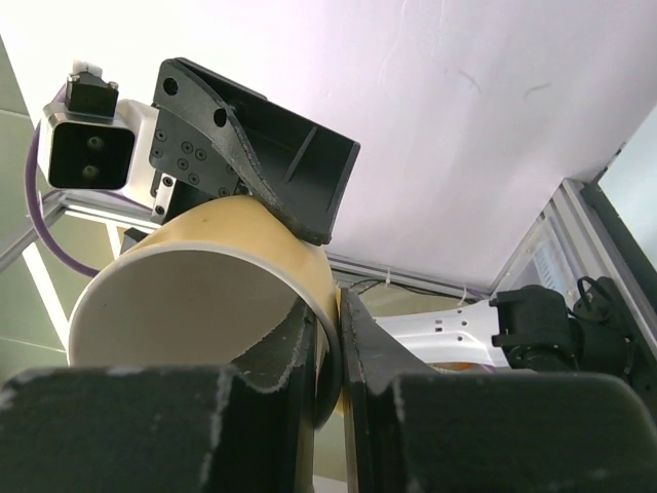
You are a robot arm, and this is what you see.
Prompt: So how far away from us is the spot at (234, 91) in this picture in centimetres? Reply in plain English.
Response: The z-distance from the camera to the spot at (234, 91) is 19.2 cm.

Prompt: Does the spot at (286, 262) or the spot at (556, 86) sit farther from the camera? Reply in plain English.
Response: Comparing the spot at (556, 86) and the spot at (286, 262), the more distant object is the spot at (556, 86).

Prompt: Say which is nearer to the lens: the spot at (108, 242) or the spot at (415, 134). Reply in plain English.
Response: In this photo, of the spot at (108, 242) and the spot at (415, 134), the one closer to the camera is the spot at (415, 134).

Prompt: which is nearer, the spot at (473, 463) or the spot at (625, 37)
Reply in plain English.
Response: Looking at the spot at (473, 463) and the spot at (625, 37), the camera sits closer to the spot at (473, 463).

